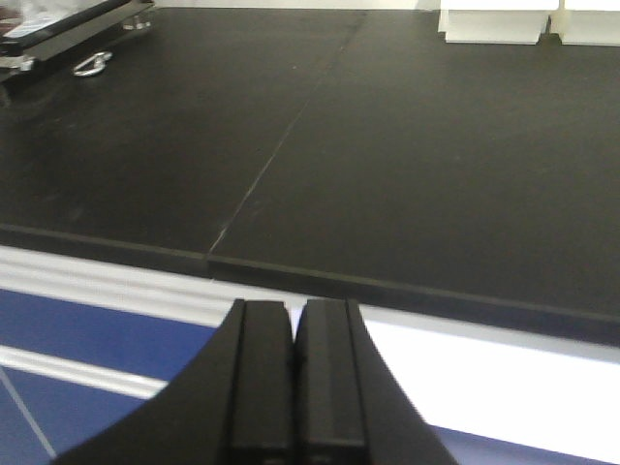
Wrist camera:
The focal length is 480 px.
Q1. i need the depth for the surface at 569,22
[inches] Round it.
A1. 26 inches

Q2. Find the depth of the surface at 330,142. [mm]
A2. 488 millimetres

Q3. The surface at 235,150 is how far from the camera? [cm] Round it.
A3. 49 centimetres

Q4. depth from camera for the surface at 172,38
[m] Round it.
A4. 0.86 metres

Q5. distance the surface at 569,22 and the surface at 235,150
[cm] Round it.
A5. 51 centimetres

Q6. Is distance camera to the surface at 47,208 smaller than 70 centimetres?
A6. yes

